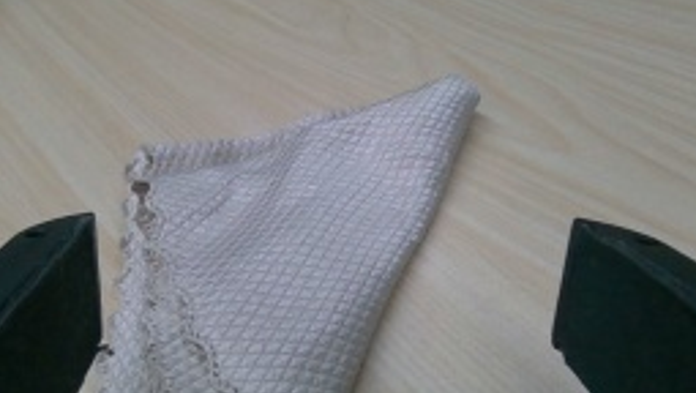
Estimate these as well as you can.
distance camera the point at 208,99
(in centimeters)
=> Around 22.8 centimeters.
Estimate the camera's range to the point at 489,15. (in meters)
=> Around 0.271 meters.
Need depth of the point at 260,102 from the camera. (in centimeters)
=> Around 22.6 centimeters.
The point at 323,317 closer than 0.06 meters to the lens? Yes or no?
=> No.
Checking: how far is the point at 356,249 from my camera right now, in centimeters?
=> Around 15.6 centimeters.
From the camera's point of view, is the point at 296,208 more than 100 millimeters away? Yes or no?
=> Yes.
